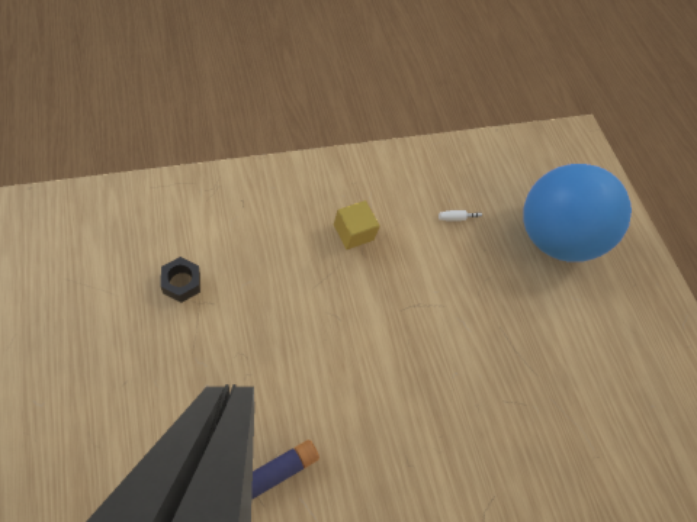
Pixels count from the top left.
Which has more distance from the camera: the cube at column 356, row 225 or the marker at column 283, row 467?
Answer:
The cube is more distant.
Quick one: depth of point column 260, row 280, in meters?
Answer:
0.405 m or so.
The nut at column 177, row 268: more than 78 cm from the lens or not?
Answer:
No
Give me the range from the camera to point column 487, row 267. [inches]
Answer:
Close to 17.4 in.
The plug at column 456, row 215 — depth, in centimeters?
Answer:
The depth is 44.8 cm.
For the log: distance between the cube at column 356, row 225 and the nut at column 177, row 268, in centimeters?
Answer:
My estimate is 13.1 cm.
